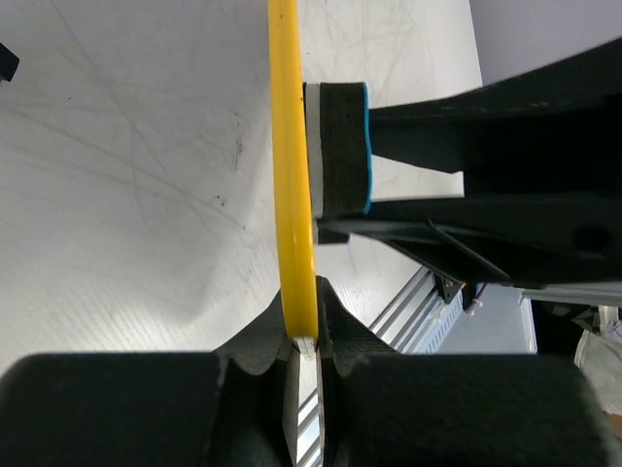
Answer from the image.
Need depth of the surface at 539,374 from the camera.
About 3.3 centimetres from the camera.

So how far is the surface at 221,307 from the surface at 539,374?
Roughly 28.0 centimetres in a straight line.

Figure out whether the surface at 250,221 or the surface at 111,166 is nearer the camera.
The surface at 111,166, I think.

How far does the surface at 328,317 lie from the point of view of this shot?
Depth: 10.0 centimetres.

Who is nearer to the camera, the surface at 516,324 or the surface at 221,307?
the surface at 221,307

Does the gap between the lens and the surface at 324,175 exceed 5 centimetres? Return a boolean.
true

